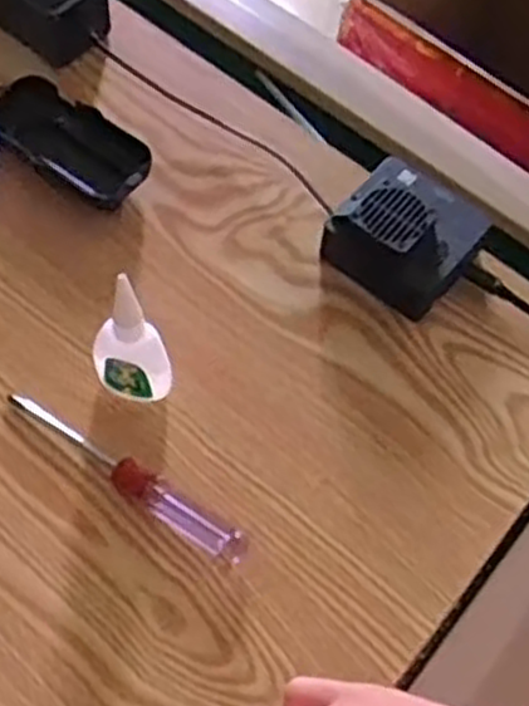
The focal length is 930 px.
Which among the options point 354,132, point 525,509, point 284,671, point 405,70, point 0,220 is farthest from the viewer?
point 405,70

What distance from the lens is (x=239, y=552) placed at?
0.473 meters

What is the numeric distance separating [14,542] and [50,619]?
45 millimetres

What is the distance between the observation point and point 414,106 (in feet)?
2.126

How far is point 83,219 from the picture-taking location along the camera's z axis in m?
0.577

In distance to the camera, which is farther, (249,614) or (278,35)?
(278,35)

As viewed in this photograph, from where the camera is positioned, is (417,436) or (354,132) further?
(354,132)

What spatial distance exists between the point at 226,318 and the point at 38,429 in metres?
0.124

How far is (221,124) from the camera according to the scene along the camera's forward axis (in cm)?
61.3

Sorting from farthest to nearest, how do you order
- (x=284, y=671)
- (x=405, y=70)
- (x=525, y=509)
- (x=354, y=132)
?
(x=405, y=70) → (x=354, y=132) → (x=525, y=509) → (x=284, y=671)

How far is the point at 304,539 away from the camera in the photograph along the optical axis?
48.7cm

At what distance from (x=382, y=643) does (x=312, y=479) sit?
0.091 metres

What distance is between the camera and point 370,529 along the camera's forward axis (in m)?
0.491

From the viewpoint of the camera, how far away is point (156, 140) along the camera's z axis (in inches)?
23.87

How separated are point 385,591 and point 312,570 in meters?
0.038

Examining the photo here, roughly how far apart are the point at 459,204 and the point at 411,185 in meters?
0.031

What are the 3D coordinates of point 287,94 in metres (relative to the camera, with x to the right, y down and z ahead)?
(0.016, -0.184, 0.659)

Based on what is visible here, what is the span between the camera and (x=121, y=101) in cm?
62.1

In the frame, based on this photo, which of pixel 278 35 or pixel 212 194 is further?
pixel 278 35

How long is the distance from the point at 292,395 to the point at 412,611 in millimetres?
133

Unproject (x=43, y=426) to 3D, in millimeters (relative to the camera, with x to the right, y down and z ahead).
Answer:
(-119, 39, 507)

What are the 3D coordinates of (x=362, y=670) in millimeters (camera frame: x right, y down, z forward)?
(48, 155, 459)

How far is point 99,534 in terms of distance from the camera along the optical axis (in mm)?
483
